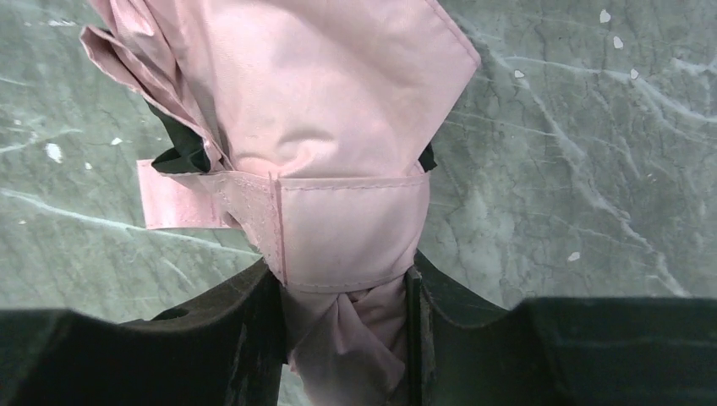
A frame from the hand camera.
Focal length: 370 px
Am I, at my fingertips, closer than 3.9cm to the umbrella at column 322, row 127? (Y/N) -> N
